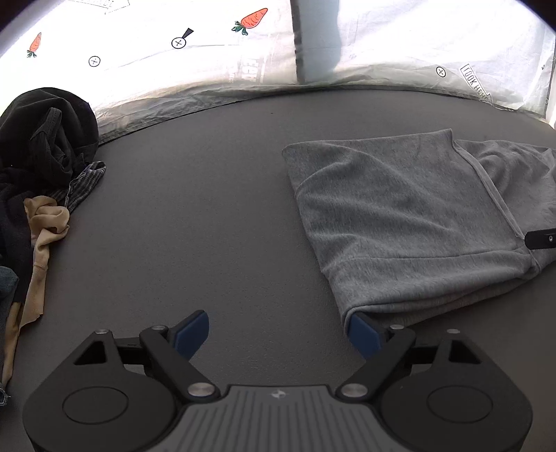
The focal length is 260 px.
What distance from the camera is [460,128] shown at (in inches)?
13.79

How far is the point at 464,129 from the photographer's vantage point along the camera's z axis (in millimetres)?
347

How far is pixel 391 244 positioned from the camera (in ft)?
0.680

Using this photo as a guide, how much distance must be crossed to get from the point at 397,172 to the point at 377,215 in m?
0.069

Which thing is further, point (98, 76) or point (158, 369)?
point (98, 76)

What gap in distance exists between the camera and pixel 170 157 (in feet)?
1.157

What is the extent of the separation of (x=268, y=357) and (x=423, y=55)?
2.141 feet

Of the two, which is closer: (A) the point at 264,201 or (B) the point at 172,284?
(B) the point at 172,284

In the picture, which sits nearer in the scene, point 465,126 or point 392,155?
point 392,155

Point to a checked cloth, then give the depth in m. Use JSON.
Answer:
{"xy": [87, 181], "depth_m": 0.325}

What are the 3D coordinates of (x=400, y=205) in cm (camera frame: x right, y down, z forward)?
(12.0, -4.8, 22.9)

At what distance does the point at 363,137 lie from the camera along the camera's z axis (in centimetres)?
33.3

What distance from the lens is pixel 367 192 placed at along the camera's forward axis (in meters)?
0.242

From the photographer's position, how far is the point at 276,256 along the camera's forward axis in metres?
0.237

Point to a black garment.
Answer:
[48, 138]

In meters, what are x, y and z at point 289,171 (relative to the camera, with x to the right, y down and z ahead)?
(0.012, -0.091, 0.275)

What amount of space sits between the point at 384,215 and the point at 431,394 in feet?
0.633

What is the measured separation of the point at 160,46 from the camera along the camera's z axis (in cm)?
32.9

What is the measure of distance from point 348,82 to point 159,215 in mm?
438
